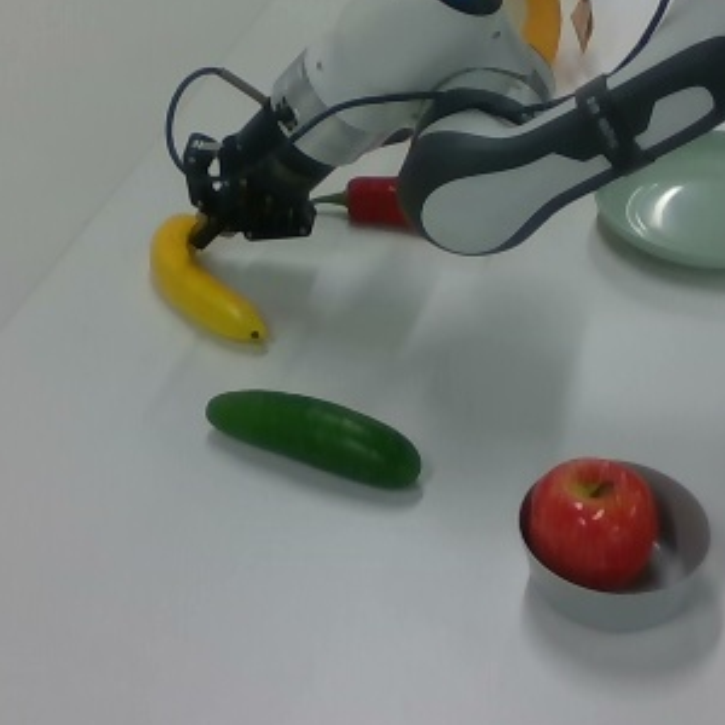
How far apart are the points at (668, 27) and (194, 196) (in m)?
0.427
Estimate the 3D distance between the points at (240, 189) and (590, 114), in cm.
33.0
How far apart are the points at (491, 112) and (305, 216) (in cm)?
24.0
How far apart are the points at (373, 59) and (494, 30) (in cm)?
8.5
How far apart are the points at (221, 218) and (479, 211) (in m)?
0.303
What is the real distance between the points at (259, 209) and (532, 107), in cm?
26.0
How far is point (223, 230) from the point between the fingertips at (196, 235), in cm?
3.2
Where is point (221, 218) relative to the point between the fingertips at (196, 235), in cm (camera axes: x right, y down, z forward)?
2.2, -1.3, -2.7
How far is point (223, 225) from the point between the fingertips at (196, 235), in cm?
4.2
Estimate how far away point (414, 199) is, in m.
1.009
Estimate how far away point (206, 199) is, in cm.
121.0
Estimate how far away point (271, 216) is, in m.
1.229
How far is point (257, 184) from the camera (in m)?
1.179
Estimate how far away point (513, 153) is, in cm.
97.1
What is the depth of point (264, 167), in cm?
113.1
